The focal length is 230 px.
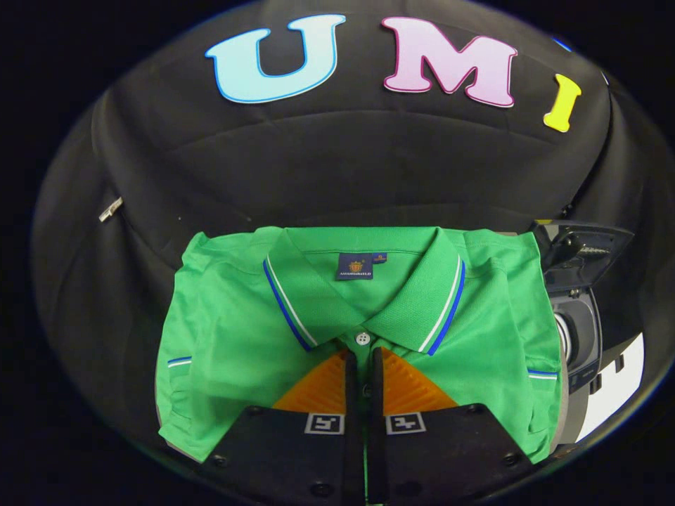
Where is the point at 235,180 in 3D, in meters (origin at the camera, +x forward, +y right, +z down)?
(0.594, -0.302, -0.239)

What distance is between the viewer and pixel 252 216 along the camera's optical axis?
0.707 meters

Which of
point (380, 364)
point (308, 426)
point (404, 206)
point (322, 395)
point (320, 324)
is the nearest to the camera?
point (308, 426)

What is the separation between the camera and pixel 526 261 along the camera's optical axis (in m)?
0.175

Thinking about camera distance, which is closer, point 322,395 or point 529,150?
point 322,395

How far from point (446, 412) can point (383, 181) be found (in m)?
0.643

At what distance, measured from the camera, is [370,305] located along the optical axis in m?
0.171

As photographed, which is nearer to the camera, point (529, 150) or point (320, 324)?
point (320, 324)

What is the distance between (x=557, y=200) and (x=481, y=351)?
3.284 ft

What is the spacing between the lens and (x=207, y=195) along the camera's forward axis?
623mm

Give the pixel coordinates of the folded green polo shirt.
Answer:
(362, 316)

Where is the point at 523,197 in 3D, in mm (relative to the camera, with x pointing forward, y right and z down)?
(622, 673, -252)

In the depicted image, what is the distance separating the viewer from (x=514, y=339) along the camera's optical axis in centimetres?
12.3

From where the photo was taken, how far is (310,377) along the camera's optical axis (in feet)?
0.343

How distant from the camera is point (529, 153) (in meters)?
0.478

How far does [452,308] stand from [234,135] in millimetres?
620

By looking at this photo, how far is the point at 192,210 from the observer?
661mm

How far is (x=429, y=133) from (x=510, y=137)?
269mm
